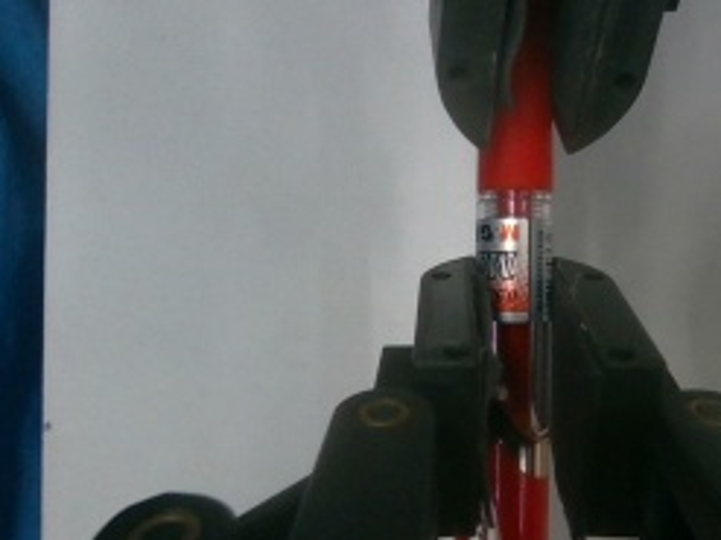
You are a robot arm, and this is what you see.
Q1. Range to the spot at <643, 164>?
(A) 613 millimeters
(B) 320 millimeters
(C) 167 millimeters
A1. C

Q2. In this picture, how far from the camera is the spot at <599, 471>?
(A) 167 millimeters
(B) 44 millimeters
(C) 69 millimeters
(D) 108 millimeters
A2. C

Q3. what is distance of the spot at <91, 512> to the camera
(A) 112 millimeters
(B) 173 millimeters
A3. B

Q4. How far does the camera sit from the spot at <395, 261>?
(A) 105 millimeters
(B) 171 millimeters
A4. B

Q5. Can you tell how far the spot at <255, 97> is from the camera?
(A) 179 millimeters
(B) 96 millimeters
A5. A

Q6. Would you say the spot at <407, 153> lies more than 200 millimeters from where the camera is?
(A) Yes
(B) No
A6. B

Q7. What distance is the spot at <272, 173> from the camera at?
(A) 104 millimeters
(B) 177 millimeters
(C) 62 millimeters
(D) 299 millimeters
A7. B

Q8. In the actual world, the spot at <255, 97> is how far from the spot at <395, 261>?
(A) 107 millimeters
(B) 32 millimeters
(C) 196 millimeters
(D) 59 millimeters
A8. D

